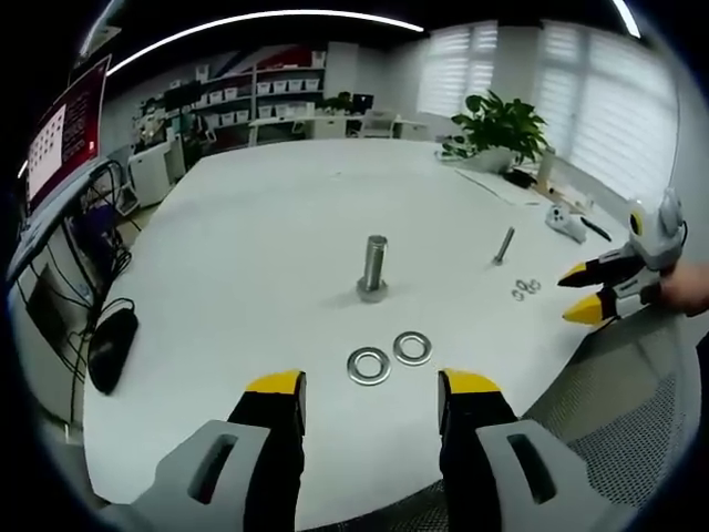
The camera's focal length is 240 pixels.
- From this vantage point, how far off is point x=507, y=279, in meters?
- about 0.293m
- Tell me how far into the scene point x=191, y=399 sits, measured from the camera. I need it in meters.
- about 0.135m
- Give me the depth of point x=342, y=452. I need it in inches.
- about 5.1in
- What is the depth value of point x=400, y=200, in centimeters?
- about 45.8cm
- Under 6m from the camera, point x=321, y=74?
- yep
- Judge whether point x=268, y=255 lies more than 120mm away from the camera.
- yep
